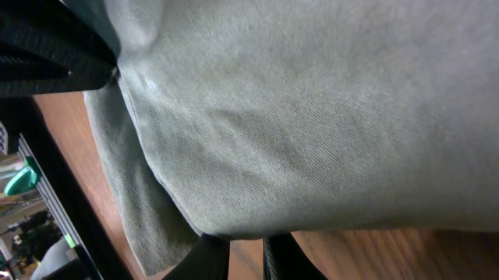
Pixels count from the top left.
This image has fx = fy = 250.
Prompt: Give the up/down error between the gripper's forward axis and the grey cloth at [302, 119], measured in the wrist camera view.
[a] 0.049 m up
[b] 0.049 m down
Response: a

Prompt: Determine if the grey cloth at [302, 119] is positioned left of the end effector.
[a] Yes
[b] No
Response: b

